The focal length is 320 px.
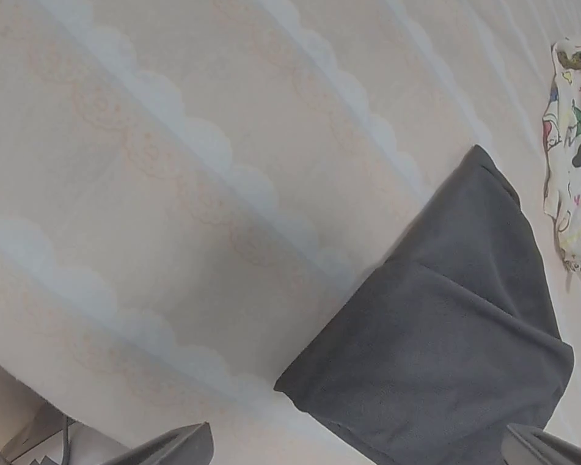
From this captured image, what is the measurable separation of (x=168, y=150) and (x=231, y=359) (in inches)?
3.76

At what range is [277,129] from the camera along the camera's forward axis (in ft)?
0.491

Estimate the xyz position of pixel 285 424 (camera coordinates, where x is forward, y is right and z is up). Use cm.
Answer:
(15.1, -0.6, -10.1)

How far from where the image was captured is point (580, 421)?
0.403 meters

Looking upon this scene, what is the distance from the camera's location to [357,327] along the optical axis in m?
0.150

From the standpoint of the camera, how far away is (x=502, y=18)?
22.9 centimetres

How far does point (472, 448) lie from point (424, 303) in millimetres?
152

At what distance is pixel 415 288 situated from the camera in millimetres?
164

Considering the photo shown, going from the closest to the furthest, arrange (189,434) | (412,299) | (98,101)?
(189,434), (98,101), (412,299)

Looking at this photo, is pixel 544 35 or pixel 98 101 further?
pixel 544 35

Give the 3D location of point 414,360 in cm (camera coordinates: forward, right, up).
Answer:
(16.5, 7.1, -7.4)

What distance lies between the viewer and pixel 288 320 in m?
0.152

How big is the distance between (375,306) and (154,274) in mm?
105

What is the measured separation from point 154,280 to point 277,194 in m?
0.066

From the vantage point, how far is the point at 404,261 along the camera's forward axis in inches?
6.54

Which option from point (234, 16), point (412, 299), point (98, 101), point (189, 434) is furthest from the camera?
point (412, 299)

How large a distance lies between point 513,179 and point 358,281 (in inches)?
7.27

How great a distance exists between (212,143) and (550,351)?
0.332 m

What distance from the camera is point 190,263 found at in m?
0.135

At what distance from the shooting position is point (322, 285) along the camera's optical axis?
160 millimetres

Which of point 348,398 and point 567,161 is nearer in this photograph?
point 348,398

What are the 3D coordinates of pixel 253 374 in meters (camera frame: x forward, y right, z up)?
(0.145, -0.020, -0.068)

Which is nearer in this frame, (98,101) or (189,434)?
(189,434)
